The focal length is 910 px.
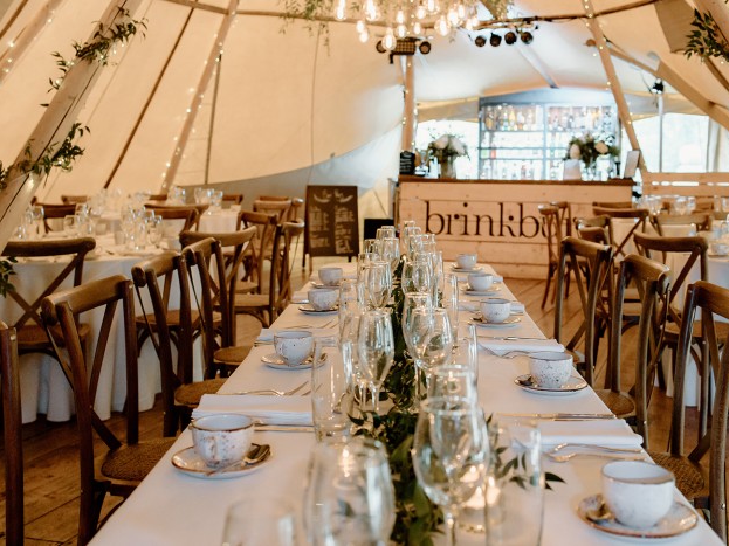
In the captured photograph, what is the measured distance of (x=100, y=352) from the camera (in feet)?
8.30

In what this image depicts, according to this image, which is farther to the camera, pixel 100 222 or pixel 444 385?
pixel 100 222

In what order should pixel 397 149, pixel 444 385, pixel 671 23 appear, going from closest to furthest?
pixel 444 385 < pixel 671 23 < pixel 397 149

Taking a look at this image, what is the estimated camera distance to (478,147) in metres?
15.5

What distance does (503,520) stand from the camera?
3.19ft

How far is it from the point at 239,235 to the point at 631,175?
21.4 feet

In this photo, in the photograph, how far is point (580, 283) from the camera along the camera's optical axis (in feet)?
13.5

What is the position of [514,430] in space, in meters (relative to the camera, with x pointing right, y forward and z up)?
(0.17, 1.04, -0.18)

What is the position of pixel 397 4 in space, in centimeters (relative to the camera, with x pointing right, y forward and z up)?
(33, 918, 272)

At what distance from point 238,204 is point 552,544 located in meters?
8.26

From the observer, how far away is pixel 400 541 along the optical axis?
1070 millimetres

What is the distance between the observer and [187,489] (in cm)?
145

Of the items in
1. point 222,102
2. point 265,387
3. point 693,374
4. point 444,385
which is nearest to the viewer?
point 444,385

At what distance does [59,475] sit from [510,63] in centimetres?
1110

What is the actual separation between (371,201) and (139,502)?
43.1ft

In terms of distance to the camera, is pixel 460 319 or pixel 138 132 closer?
pixel 460 319

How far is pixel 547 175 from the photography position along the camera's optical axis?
15357mm

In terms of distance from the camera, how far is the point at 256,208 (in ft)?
28.5

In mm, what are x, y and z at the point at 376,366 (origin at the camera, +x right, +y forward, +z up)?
(21, 1632, -168)

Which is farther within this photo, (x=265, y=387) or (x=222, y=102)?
(x=222, y=102)

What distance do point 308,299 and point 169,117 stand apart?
25.6ft

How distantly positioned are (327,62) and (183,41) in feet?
6.72

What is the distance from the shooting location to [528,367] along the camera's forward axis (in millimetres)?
2276
